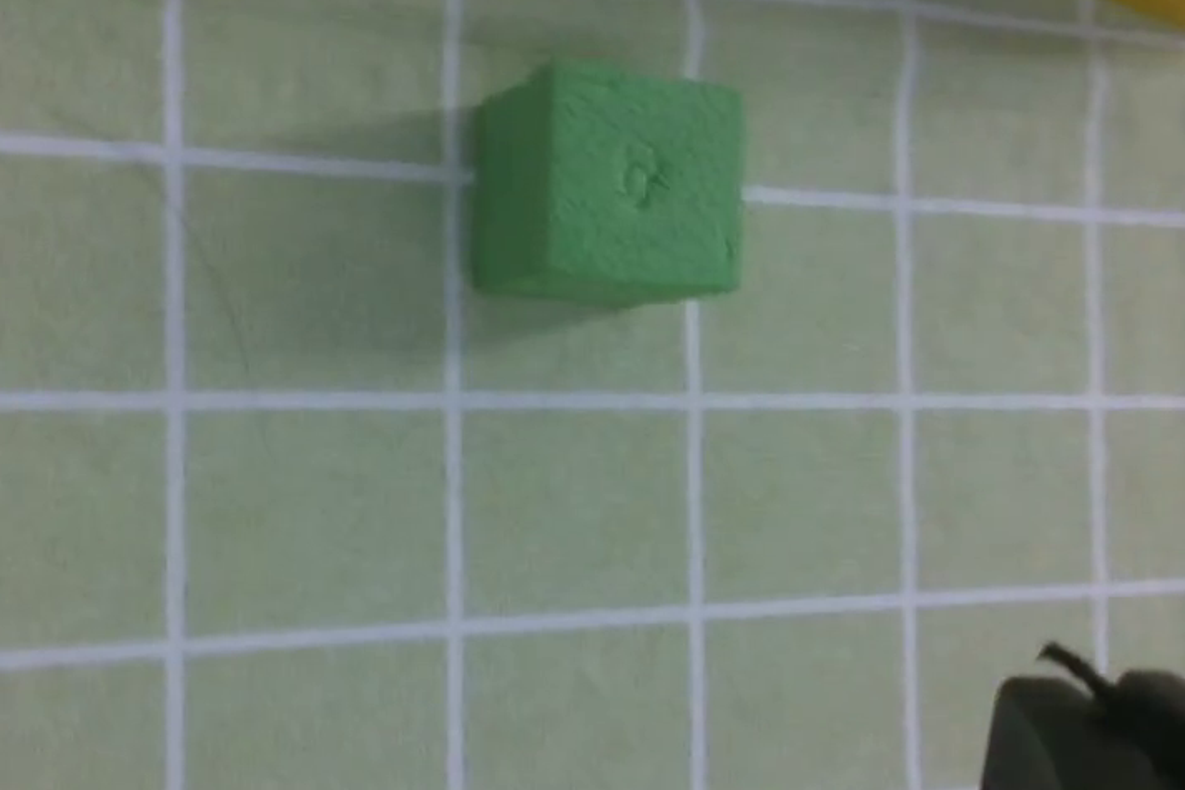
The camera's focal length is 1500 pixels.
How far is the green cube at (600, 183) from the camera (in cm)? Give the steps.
Real span ≈ 4.4 cm
Edges: (477, 179), (741, 189)
Apparent span = √((741 − 477)² + (189 − 179)²) = 264 px
Distance from the camera = focal length × real span / apparent span = 1500 × 4.4 / 264 = 25.0 cm
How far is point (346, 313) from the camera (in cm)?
25.3
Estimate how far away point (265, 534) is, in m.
0.246
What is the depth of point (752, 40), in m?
0.286
